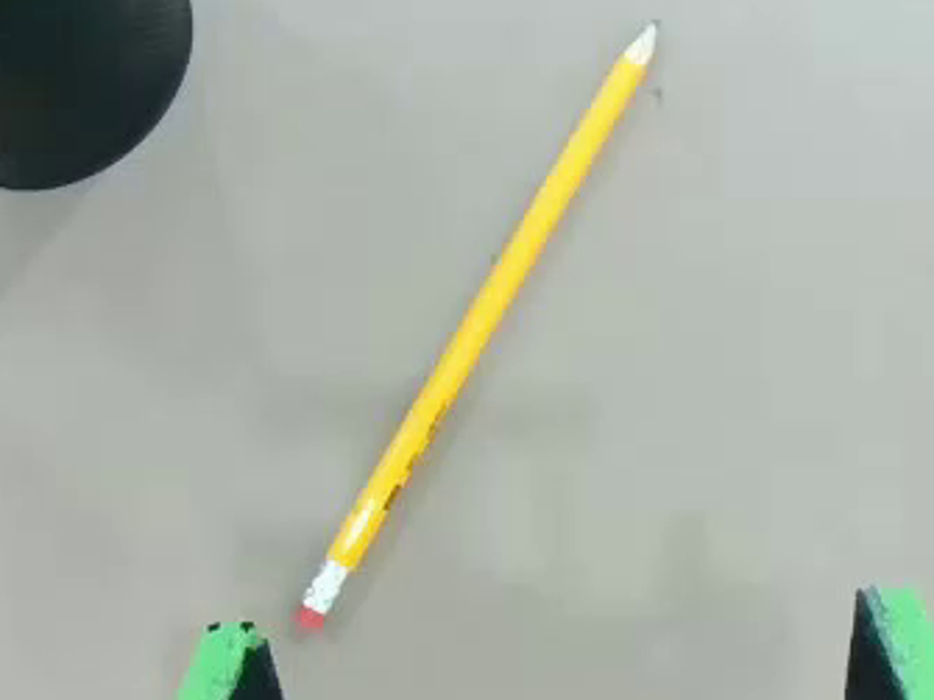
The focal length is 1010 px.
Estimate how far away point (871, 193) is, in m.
0.267
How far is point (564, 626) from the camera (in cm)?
24.6
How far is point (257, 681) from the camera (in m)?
0.129
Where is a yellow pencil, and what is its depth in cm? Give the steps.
Position in the image: (483, 330)
Edge pixels: (302, 626), (654, 27)
Size in the image = √((654 − 302)² + (626 − 27)²) = 695 px
True size ≈ 18.0 cm
Distance = focal length × true size / size in the image = 1010 × 18.0 / 695 = 26.2 cm
